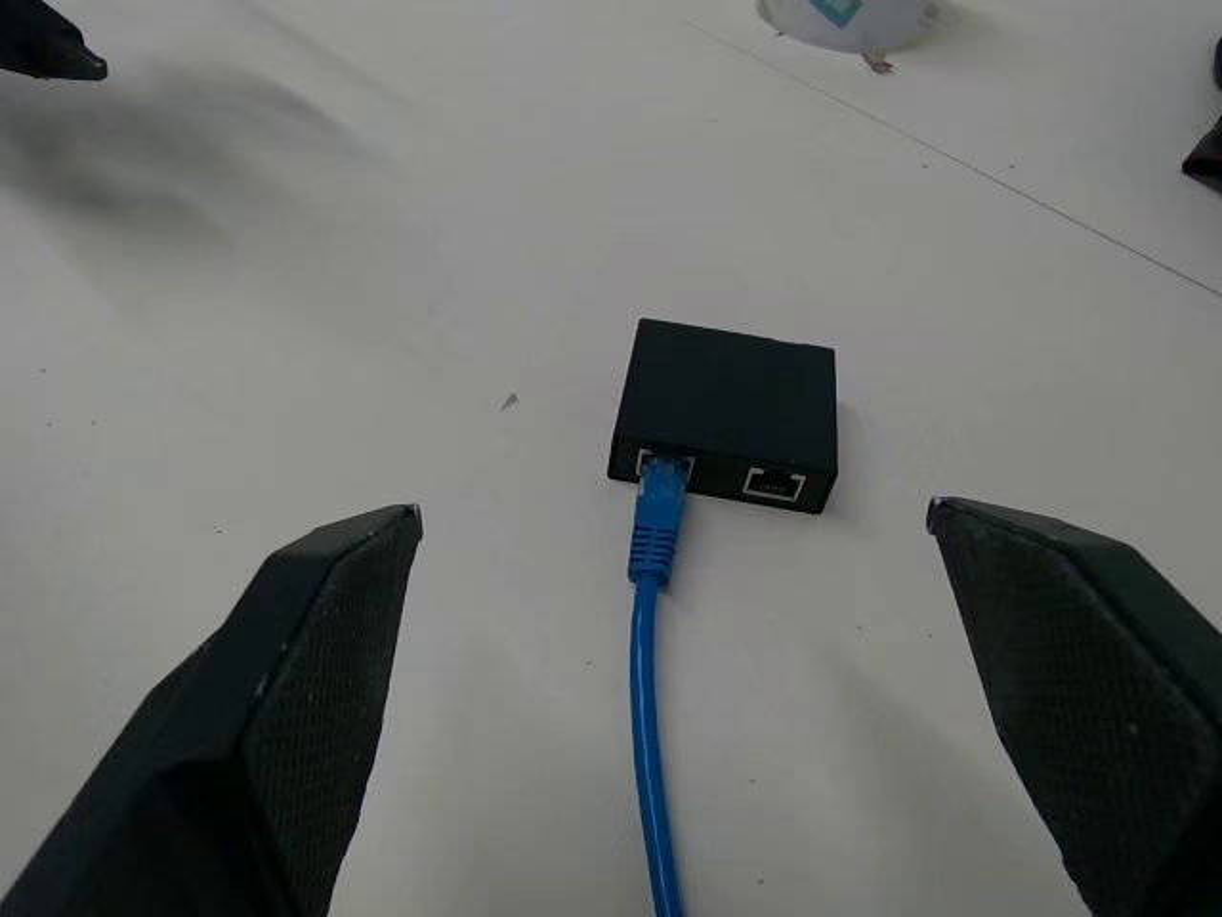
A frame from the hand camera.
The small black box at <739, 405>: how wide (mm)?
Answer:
54
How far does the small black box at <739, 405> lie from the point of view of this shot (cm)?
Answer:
19.2
